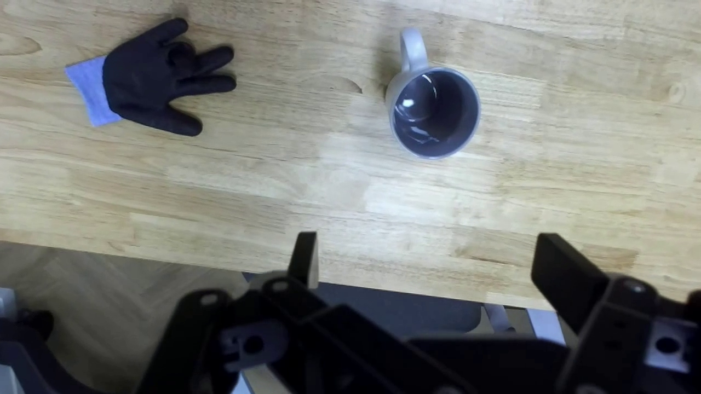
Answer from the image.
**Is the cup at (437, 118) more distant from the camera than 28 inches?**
Nope

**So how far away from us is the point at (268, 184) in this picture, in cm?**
I'd estimate 53.1 centimeters.

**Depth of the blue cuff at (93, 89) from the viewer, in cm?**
47.4 centimeters or so.

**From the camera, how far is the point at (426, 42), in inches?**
18.4 inches, roughly.

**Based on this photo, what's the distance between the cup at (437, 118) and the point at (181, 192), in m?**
I get 0.344 meters.

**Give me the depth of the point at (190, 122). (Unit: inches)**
19.2 inches, roughly.

